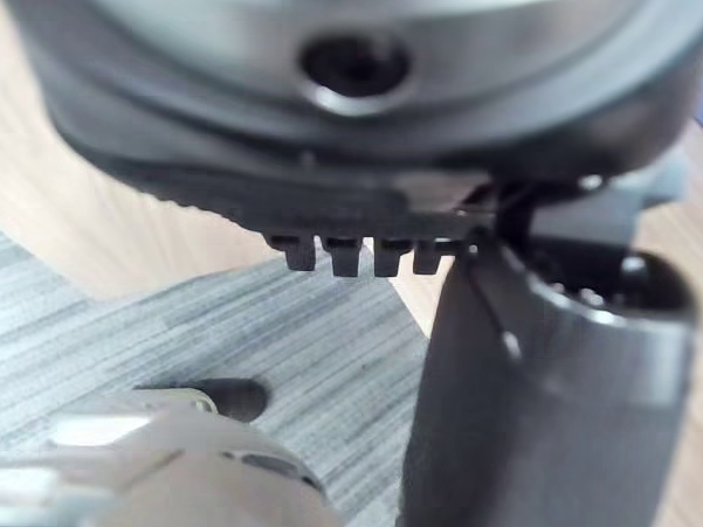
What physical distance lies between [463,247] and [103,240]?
444 millimetres

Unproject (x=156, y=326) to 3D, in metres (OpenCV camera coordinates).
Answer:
(-0.306, 0.101, 0.565)

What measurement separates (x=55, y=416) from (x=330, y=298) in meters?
0.427

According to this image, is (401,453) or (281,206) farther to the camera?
(401,453)

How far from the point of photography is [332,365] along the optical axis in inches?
23.35

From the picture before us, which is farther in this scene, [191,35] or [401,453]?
[401,453]

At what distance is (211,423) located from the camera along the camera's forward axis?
16.0 centimetres

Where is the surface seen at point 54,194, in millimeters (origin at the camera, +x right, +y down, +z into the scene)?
(-248, -57, 310)

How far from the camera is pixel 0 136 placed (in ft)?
0.800

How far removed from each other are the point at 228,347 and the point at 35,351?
264 millimetres

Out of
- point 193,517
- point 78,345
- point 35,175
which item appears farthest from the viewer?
point 78,345

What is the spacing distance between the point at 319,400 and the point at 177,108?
1.898ft

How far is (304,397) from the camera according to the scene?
0.565 meters

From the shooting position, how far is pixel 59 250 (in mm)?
386

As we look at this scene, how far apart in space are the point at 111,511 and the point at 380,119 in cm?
10.9

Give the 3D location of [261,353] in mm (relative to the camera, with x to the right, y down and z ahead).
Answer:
(-148, 150, 578)

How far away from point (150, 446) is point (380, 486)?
51.9 centimetres

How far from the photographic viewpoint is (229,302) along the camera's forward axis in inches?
23.62

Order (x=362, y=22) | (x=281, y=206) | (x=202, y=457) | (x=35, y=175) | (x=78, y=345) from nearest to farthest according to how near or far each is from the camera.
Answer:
1. (x=362, y=22)
2. (x=281, y=206)
3. (x=202, y=457)
4. (x=35, y=175)
5. (x=78, y=345)

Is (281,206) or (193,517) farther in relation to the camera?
(193,517)

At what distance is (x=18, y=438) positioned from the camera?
18.99 inches

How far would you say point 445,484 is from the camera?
57 mm

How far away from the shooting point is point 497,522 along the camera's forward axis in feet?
0.159
